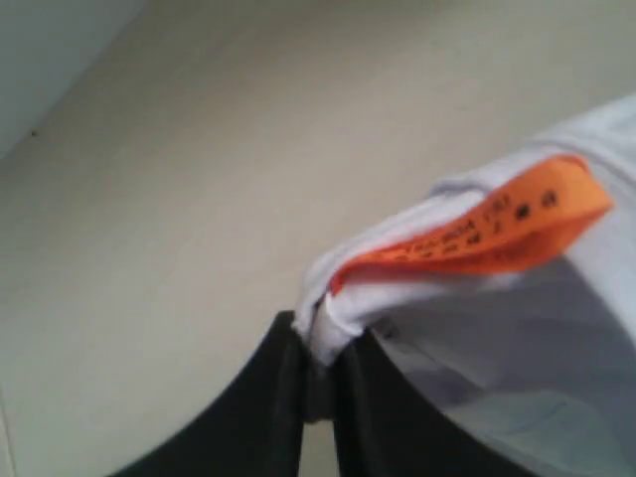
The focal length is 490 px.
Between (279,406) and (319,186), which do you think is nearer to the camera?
(279,406)

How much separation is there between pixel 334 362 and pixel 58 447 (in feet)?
1.17

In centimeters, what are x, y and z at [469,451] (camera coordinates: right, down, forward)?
(2.0, 3.1, 6.5)

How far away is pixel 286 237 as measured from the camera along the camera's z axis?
0.32 metres

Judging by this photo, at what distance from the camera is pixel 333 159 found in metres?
0.31

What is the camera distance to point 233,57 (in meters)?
0.38

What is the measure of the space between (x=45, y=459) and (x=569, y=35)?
1.468 ft

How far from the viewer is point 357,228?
293mm

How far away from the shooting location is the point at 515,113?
0.27m

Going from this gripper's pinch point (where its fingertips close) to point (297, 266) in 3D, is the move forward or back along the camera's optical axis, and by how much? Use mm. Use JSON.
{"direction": "forward", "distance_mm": 186}

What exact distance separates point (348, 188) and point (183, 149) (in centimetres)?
15.0

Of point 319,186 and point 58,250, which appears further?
point 58,250

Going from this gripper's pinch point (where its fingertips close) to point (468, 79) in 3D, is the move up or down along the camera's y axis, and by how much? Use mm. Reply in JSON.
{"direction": "up", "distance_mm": 112}

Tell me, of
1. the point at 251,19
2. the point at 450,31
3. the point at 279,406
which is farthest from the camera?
the point at 251,19

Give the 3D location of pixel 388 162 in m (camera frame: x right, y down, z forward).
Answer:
(0.043, -0.033, 0.295)

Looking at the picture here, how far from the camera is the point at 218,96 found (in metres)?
0.38

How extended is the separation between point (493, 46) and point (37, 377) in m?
0.41

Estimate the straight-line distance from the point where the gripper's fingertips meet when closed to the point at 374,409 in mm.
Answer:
45

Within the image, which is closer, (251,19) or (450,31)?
(450,31)

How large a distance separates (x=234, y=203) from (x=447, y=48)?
172 mm

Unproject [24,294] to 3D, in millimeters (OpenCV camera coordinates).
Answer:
(-252, 68, 428)

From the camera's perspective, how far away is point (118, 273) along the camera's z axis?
14.94 inches

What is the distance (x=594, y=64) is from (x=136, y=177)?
32.7cm

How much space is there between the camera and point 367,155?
30.3 cm

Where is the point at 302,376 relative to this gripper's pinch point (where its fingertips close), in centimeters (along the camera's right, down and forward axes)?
(-0.4, -0.4, -3.4)

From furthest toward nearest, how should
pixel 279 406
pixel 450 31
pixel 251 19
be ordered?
pixel 251 19, pixel 450 31, pixel 279 406

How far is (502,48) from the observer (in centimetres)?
28.1
